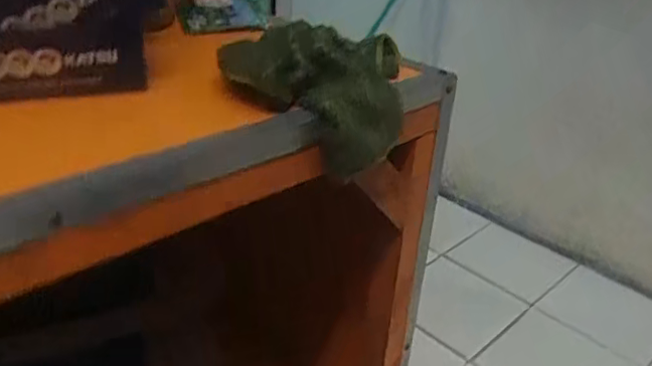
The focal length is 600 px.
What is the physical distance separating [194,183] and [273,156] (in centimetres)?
6.6

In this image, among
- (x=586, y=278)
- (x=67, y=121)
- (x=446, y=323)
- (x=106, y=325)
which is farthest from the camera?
(x=586, y=278)

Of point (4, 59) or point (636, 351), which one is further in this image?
point (636, 351)

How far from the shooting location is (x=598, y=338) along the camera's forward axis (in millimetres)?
1546

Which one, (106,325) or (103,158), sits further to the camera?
(106,325)

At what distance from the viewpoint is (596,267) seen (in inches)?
61.31

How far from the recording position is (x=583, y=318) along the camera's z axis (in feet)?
5.051

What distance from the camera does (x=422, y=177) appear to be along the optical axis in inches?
23.56

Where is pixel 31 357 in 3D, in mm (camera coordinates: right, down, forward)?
(-369, 219, 747)

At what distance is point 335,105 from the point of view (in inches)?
18.31

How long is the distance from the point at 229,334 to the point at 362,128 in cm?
51.3

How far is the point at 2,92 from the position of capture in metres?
0.455

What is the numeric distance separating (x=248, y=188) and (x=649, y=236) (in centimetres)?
149.1

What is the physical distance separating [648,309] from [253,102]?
56.83 inches

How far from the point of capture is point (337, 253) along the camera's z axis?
528 mm

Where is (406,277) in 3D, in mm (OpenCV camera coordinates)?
(91, 106, 672)

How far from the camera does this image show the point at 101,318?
756 millimetres

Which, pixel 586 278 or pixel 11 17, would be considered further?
pixel 586 278

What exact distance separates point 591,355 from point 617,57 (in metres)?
0.762

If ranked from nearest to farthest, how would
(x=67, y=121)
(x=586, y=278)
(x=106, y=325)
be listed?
(x=67, y=121) → (x=106, y=325) → (x=586, y=278)

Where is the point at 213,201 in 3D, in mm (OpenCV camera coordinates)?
(-78, 13, 416)

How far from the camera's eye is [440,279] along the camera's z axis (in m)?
1.357

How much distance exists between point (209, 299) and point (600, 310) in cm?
115.0
